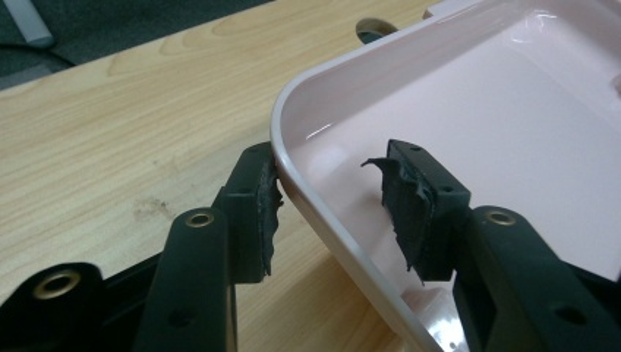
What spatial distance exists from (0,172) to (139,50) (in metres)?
0.122

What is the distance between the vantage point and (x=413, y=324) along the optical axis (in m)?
0.082

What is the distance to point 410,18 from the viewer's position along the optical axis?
1.100 ft

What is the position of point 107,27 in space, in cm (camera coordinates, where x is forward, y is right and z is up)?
(108.7, -70.0, 51.4)

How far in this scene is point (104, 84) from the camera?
0.225 meters

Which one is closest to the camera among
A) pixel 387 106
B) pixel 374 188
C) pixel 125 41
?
pixel 374 188

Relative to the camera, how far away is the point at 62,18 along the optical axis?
1064mm

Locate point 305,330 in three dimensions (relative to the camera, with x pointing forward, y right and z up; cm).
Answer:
(17.7, -0.3, -8.6)

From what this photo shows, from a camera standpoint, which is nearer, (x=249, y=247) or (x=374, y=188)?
(x=249, y=247)

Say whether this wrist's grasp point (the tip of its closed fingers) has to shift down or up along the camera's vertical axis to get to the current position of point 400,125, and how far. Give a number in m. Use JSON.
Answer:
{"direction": "up", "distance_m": 0.022}

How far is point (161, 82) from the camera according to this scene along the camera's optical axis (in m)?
0.235

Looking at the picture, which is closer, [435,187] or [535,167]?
[435,187]

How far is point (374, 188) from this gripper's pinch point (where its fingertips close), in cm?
5.0

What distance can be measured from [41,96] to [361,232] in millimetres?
229

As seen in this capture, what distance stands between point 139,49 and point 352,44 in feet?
0.593

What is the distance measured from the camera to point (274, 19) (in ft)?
0.954

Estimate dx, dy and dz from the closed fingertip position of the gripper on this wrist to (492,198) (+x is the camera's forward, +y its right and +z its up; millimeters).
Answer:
(57, 90, -16)

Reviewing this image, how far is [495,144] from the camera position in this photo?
180 millimetres

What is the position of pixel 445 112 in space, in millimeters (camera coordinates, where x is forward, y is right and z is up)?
(180, 77, 36)

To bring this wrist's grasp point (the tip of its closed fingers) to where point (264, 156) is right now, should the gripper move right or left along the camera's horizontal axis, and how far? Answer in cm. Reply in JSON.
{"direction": "left", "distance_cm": 1.9}

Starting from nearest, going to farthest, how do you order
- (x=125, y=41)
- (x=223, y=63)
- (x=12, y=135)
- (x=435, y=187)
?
1. (x=435, y=187)
2. (x=12, y=135)
3. (x=223, y=63)
4. (x=125, y=41)

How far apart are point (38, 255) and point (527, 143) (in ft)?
0.919

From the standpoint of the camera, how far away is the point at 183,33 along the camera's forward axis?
10.30 inches

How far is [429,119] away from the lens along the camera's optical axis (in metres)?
0.176

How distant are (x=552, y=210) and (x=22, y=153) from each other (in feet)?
1.009

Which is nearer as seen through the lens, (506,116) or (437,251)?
(437,251)

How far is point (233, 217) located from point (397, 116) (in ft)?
0.396
